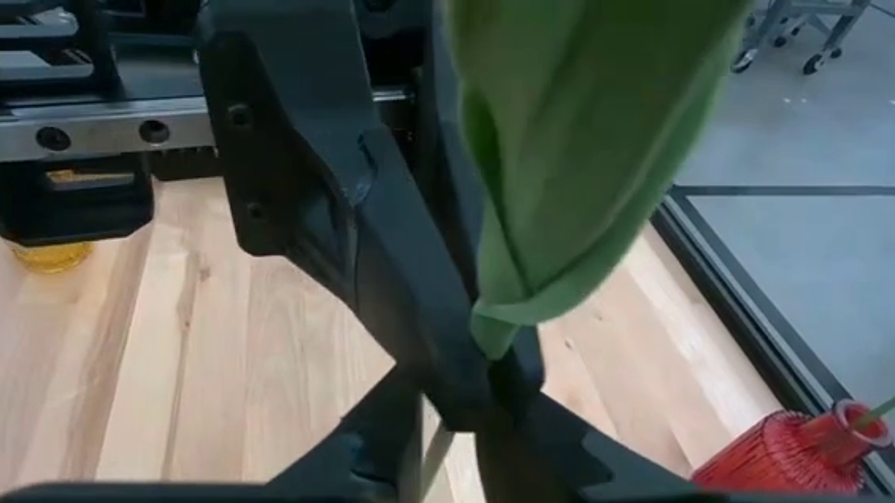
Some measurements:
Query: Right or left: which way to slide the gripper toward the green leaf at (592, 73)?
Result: Right.
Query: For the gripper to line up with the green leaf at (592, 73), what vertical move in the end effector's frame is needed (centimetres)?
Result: Should be 5.8 cm up.
